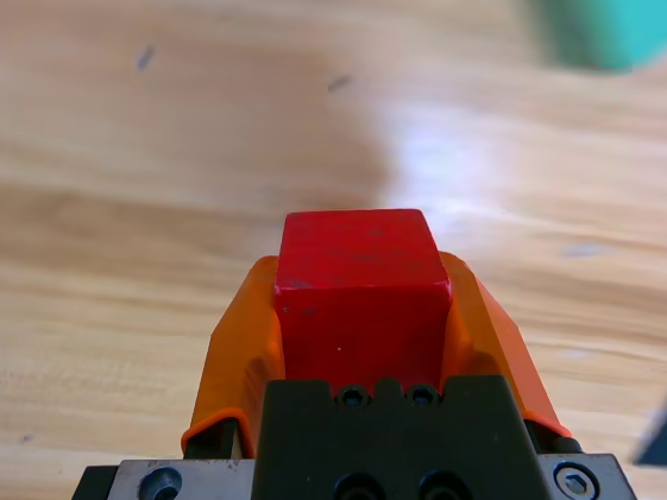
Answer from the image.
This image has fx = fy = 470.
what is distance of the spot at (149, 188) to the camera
18 centimetres
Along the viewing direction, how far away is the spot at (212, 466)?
8 centimetres
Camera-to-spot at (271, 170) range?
18 centimetres
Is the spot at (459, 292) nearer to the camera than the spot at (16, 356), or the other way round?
The spot at (459, 292)
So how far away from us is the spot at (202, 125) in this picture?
17 centimetres
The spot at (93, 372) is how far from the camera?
22 centimetres
